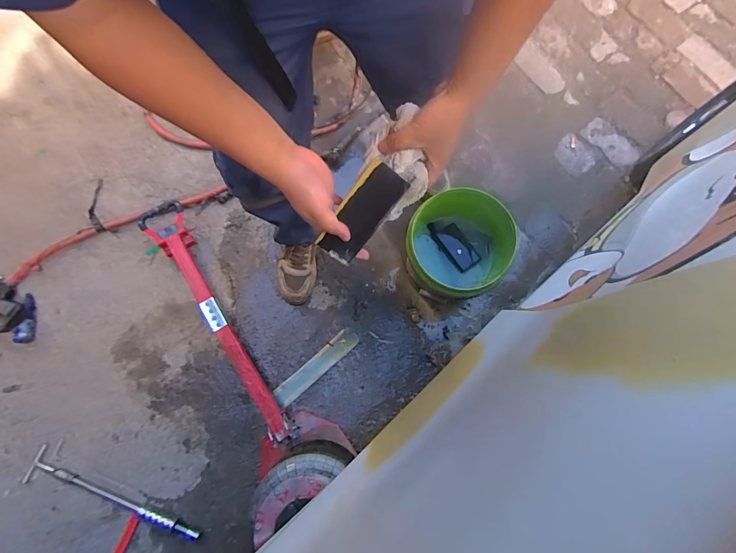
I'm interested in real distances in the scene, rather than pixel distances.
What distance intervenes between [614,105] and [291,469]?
4.778ft

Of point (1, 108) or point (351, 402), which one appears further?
point (1, 108)

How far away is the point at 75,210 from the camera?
3.730ft

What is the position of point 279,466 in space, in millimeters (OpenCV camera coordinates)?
(-169, 362, 718)

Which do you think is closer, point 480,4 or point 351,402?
point 480,4

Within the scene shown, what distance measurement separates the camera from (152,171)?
1182mm

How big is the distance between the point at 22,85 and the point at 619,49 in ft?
6.85

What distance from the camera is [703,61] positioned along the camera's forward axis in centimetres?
126.1

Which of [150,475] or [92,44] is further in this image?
[150,475]

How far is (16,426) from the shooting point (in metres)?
0.91

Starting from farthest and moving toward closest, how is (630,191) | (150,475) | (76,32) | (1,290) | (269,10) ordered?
(630,191) > (1,290) > (150,475) > (269,10) > (76,32)

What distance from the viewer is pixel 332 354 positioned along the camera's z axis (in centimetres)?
103.4

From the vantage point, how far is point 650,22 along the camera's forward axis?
132.7cm

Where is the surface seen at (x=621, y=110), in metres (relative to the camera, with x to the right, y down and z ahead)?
(0.844, -0.552, 1.251)

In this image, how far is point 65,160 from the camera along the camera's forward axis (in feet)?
3.90

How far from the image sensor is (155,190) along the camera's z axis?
117.1cm

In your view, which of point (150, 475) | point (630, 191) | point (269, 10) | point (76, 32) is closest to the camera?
point (76, 32)

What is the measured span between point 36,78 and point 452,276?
157.3cm

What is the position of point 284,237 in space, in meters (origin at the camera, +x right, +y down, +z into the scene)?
(-0.214, -0.099, 0.960)

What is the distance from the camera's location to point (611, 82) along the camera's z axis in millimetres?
1260

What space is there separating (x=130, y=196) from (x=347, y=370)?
0.86m

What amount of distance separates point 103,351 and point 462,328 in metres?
0.98

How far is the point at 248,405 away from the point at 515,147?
3.680 ft
